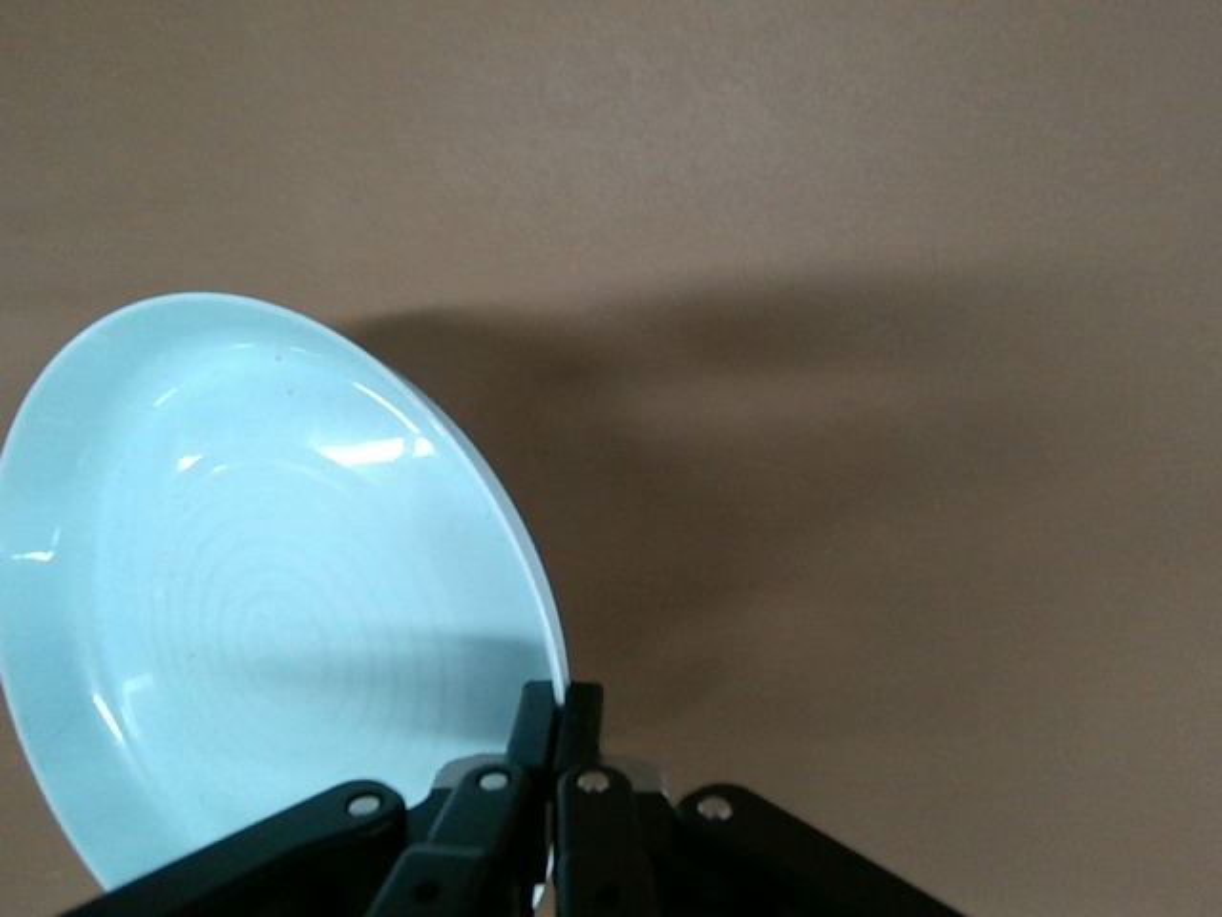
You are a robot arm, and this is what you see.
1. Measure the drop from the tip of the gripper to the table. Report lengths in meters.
0.124m.
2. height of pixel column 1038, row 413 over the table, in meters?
0.000m.
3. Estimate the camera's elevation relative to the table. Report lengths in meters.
0.262m.
